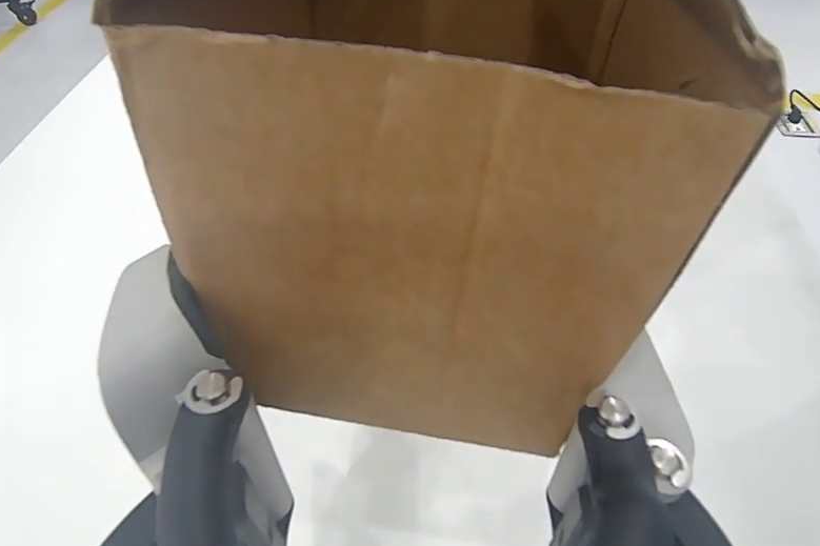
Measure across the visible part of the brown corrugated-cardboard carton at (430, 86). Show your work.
Physical span ≈ 8.0 cm
Endpoints: (122, 86), (781, 86)
Apparent span = 781 - 122 = 659 px
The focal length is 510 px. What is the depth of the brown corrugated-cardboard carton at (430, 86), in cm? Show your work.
Depth = focal length × physical span / apparent span = 510 × 8.0 / 659 = 6.2 cm
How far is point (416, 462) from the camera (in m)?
0.234
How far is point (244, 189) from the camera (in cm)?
7.2
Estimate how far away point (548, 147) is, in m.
0.061
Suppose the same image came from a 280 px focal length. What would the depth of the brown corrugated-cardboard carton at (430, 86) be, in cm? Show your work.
Depth = focal length × physical span / apparent span = 280 × 8.0 / 659 = 3.4 cm
